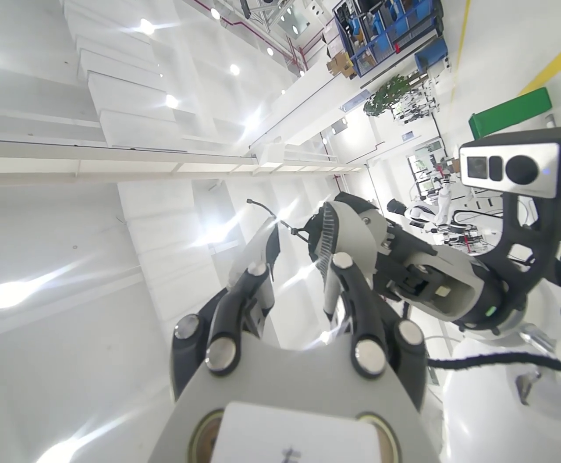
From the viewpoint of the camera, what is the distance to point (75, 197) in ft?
8.082

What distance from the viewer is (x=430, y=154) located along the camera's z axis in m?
5.957

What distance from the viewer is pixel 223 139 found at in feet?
14.088

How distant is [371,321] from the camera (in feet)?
0.232

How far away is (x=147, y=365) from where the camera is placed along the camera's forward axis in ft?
8.012

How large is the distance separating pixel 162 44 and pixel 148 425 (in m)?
5.980

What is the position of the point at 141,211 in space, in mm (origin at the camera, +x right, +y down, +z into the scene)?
(-2104, -74, 2633)

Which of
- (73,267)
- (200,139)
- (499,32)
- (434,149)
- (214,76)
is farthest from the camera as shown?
(434,149)

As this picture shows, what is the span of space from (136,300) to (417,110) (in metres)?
7.378

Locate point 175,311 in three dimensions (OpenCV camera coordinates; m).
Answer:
(-1.596, 1.253, 2.566)

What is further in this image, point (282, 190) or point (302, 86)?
point (282, 190)

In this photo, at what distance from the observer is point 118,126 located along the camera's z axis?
7.970ft

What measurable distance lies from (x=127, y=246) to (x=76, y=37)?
2681 mm

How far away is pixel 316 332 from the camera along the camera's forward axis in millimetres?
5181

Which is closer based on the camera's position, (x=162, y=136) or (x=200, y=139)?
(x=162, y=136)

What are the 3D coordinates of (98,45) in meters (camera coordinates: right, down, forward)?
(-2.575, -2.209, 2.512)

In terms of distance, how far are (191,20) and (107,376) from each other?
22.497 ft

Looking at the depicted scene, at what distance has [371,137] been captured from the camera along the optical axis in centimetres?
681.9

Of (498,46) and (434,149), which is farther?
(434,149)

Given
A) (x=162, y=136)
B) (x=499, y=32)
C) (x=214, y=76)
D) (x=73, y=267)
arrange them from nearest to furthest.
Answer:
(x=499, y=32)
(x=73, y=267)
(x=162, y=136)
(x=214, y=76)

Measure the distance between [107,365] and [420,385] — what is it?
343.3 centimetres

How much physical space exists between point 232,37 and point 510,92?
661.8cm

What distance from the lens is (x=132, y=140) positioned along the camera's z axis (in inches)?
97.40
